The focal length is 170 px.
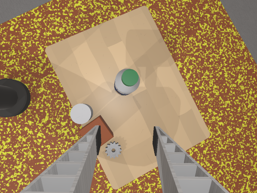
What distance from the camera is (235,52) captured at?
47.8cm

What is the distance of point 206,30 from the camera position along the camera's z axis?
471mm

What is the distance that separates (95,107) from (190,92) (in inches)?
10.11

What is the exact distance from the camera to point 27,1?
1.026 metres

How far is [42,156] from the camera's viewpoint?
407 millimetres

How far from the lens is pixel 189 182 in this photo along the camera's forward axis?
8.3 cm

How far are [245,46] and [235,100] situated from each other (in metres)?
0.158

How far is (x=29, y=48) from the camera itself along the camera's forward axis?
1.363ft

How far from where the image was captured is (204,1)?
0.475m

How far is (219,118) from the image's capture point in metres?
0.462

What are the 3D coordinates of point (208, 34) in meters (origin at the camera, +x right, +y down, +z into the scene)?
(0.225, -0.174, 0.472)

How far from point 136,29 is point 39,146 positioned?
38.3 cm

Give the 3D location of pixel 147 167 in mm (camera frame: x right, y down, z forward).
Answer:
(49, 182, 432)

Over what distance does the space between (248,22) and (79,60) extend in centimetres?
131.2

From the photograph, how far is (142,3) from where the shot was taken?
455 mm

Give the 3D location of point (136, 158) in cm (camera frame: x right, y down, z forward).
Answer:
(2.0, 15.8, 43.0)

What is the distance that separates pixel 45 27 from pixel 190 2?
1.300 ft
